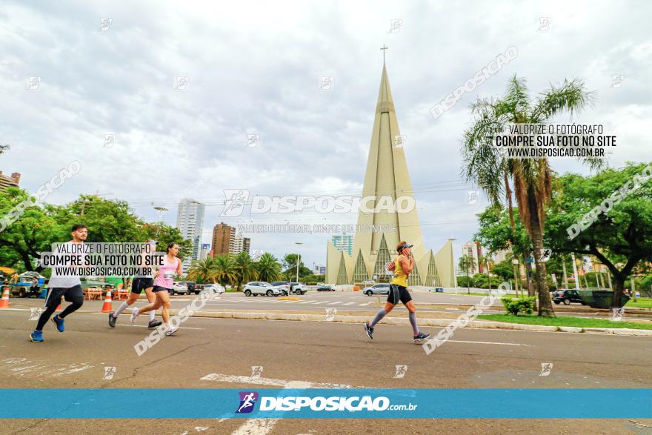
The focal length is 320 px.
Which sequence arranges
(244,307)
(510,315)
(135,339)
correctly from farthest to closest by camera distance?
(244,307)
(510,315)
(135,339)

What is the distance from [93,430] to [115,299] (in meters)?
24.0

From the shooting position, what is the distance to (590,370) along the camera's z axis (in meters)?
4.48

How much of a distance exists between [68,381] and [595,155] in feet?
53.5

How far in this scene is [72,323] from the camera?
8.05m

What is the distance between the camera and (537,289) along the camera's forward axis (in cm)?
1183

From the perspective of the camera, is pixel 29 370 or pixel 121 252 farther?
pixel 121 252

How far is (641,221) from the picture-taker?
14.7 metres

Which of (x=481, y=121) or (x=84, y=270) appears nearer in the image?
(x=84, y=270)

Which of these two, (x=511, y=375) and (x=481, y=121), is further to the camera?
(x=481, y=121)

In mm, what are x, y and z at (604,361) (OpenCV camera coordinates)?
(4380, 2257, 5059)

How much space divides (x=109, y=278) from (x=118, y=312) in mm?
27385

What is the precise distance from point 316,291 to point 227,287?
52.3 feet

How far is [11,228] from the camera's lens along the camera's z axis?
77.8 feet

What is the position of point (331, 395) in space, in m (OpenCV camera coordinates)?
(0.06, 1.79, 3.25)

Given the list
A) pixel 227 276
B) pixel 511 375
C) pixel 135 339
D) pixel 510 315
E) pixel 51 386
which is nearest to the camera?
pixel 51 386

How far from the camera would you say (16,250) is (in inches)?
1027

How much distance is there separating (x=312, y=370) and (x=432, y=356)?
2037 millimetres

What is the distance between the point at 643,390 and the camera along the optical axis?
12.0 feet

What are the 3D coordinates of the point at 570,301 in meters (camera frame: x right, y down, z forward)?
(22.52, 7.72, 29.72)

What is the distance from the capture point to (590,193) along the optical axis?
1625 cm

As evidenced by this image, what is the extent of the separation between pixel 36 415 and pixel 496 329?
9.46 metres

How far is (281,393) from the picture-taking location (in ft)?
10.7
